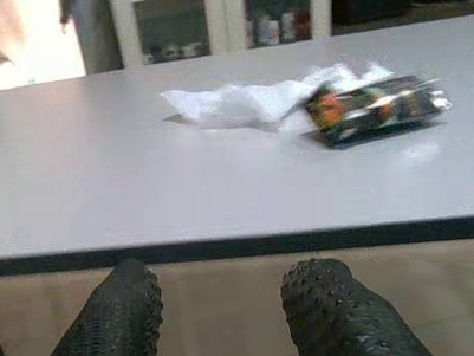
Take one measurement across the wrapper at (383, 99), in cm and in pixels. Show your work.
Real size ≈ 9.6 cm
Edges: (311, 120), (436, 84)
Apparent size = √((436 - 311)² + (120 - 84)²) = 130 px
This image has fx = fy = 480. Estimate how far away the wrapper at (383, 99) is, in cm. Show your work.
Distance from the camera = focal length × real size / apparent size = 480 × 9.6 / 130 = 35.4 cm
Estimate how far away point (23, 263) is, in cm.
30.7
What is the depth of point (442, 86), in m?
0.43
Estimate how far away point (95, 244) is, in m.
0.30
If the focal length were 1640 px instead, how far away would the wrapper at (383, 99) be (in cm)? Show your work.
Distance from the camera = focal length × real size / apparent size = 1640 × 9.6 / 130 = 121.1 cm
